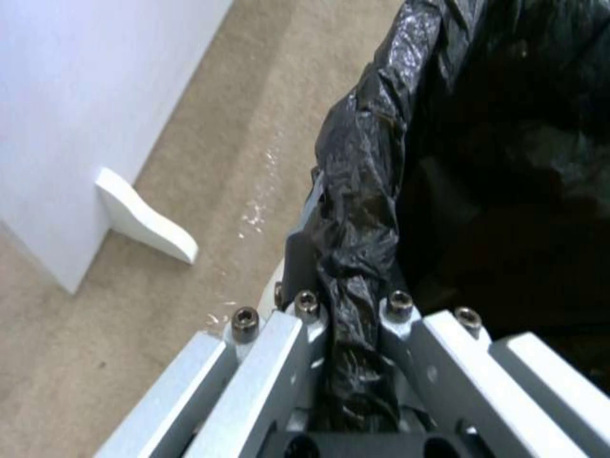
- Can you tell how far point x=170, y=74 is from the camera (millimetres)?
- 565 mm
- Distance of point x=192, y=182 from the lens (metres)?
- 0.582 m
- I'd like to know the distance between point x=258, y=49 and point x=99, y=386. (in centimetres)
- 60.7 cm
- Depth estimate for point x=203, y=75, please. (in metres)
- 0.674 m
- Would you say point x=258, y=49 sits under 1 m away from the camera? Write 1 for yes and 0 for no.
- 1
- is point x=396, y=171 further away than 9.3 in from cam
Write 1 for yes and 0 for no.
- 0
